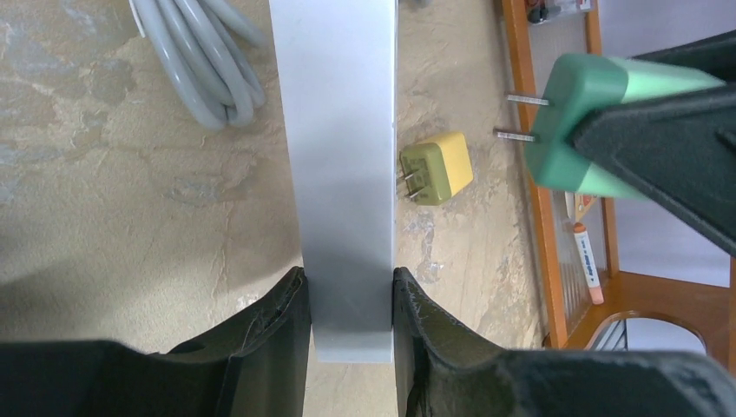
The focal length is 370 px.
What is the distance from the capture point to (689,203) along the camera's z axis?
11.3 cm

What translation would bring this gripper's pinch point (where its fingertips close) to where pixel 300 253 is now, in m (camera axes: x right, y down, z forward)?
(-0.034, -0.002, 0.065)

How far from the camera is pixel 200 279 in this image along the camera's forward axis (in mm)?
179

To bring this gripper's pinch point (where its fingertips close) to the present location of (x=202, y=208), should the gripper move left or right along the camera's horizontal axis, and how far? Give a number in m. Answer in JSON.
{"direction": "left", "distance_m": 0.074}

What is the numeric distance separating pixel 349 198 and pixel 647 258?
591 millimetres

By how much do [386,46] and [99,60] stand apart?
128 millimetres

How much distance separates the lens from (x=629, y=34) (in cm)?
46.6

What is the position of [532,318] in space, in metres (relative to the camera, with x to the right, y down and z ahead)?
(0.172, 0.115, 0.401)

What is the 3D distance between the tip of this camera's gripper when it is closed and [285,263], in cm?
7.3

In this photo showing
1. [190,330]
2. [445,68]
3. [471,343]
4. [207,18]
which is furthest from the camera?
[445,68]

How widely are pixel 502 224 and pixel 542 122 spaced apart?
0.784 ft

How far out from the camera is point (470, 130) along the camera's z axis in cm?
31.1

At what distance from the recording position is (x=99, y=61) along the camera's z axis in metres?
0.15

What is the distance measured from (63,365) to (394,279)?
0.10 m

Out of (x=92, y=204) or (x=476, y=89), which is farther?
(x=476, y=89)

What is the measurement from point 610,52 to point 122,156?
1.851 ft

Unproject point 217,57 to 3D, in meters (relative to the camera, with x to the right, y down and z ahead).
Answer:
(-0.062, -0.061, 0.147)

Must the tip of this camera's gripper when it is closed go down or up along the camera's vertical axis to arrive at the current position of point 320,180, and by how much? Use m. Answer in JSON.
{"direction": "up", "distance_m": 0.034}

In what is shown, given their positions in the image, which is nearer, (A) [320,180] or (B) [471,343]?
(B) [471,343]

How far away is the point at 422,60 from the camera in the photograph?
26.9 centimetres

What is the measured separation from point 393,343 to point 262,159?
11.5cm

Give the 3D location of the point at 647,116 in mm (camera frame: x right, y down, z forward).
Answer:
(75, -26, 101)

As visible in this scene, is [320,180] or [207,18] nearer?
[320,180]

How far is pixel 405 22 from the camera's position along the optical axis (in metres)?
0.26

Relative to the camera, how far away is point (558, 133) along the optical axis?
0.11 metres

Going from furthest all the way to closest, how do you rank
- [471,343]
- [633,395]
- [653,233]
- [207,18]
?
1. [653,233]
2. [207,18]
3. [471,343]
4. [633,395]

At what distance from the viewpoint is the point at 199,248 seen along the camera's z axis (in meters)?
0.18
